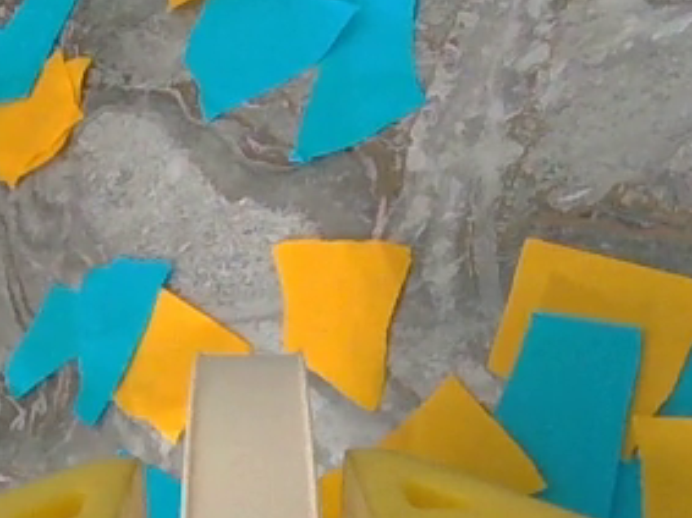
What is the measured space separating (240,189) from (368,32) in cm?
7.4

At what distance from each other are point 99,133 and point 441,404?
0.665 ft

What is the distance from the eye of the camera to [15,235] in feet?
1.360

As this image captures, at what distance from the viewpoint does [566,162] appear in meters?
0.291

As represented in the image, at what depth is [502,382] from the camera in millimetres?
283

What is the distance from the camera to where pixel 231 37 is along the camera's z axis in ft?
1.244

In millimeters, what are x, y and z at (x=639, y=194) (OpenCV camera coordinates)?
(81, -19, 278)

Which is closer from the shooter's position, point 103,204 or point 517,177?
point 517,177

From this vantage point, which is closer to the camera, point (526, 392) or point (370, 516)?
point (370, 516)

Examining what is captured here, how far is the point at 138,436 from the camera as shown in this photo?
346 mm

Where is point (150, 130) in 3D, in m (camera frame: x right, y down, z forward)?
(-0.082, -0.053, 0.389)

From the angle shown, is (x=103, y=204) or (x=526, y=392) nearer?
(x=526, y=392)

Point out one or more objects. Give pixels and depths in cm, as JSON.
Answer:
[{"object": "paper scraps", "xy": [341, 309], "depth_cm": 31.3}, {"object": "brush", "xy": [250, 467], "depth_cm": 10.6}]

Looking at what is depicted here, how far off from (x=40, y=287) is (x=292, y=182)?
12.9cm

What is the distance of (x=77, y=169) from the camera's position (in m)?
0.406

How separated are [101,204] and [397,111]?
138 millimetres

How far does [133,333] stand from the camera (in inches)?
14.12

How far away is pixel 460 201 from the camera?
0.306m
